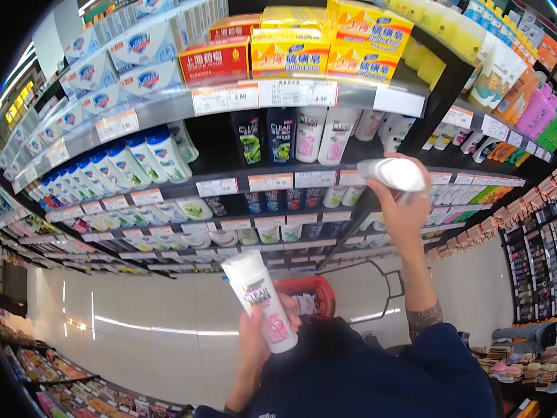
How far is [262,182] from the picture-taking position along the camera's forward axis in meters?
0.460

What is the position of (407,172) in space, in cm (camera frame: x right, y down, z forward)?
(13.9, -4.2, 20.1)

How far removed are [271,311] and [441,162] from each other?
0.683 metres

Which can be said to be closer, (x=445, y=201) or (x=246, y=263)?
(x=246, y=263)

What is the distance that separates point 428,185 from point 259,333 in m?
0.305

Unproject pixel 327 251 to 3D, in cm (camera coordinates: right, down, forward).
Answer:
(26.7, 23.0, 112.7)

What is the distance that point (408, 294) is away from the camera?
12.79 inches

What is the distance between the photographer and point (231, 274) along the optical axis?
0.277m

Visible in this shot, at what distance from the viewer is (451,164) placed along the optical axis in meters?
0.555

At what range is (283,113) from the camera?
0.345m

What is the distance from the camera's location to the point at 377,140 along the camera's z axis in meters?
0.513

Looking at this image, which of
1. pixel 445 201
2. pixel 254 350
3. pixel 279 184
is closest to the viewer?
pixel 254 350

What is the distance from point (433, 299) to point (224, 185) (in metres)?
0.490

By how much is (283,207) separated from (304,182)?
17.3 cm

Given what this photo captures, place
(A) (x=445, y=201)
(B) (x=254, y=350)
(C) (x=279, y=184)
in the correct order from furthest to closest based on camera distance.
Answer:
(A) (x=445, y=201) > (C) (x=279, y=184) > (B) (x=254, y=350)

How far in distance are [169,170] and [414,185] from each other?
44.7cm

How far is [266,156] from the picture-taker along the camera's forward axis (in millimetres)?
444

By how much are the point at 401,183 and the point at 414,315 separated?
289mm

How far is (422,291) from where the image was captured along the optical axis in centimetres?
29.4

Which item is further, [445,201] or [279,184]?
[445,201]

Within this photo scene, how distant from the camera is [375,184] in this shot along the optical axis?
25.9cm

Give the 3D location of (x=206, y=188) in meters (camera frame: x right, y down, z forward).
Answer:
(-0.163, -0.047, 0.465)

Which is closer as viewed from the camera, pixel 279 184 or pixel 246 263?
pixel 246 263
